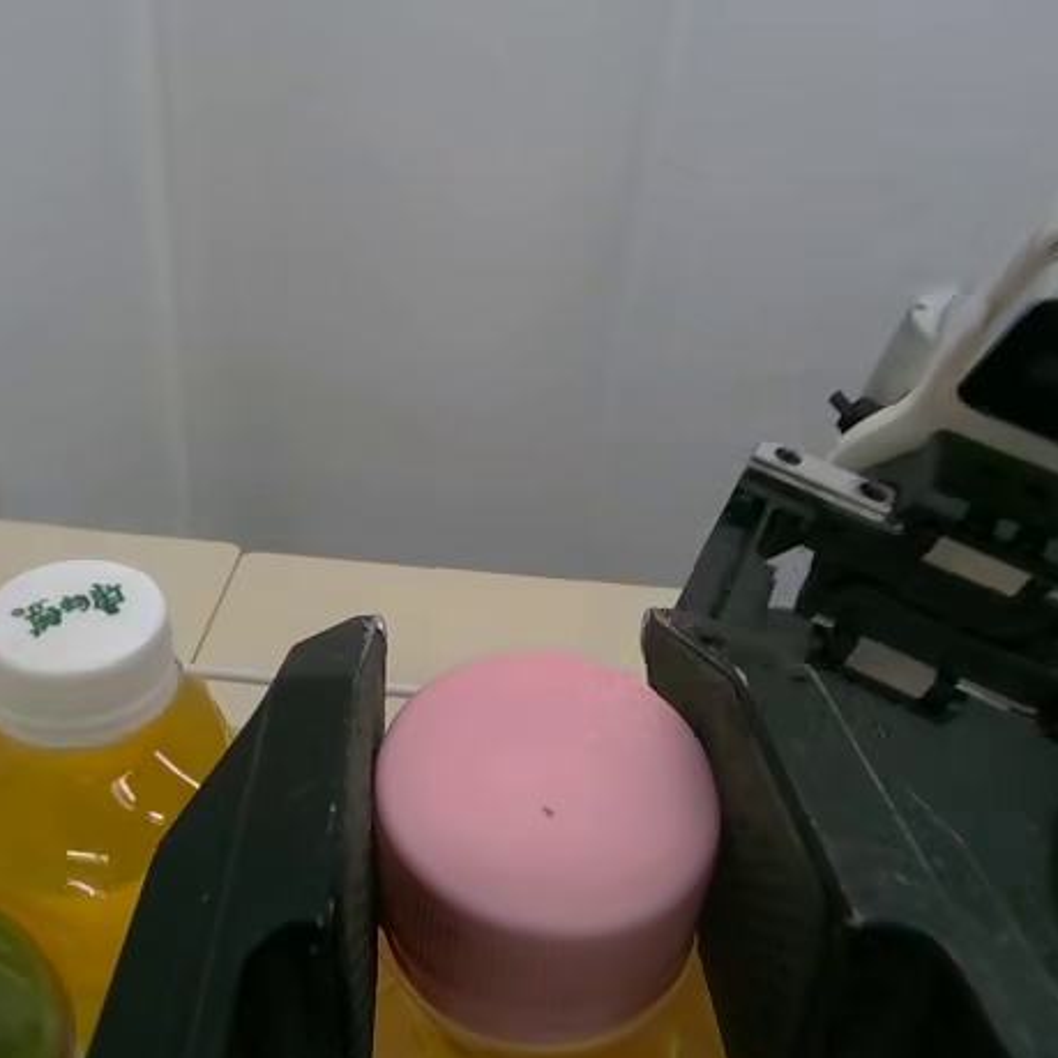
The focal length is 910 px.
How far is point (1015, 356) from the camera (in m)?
0.152
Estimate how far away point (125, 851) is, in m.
0.159
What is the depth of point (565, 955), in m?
0.070
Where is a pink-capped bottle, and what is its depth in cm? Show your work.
Pixel: (545, 800)
Endpoints: (381, 880), (706, 880)
Span in pixels = 706 - 381 = 325 px
True span ≈ 2.7 cm
Distance from the camera = focal length × true span / span in pixels = 910 × 2.7 / 325 = 7.6 cm
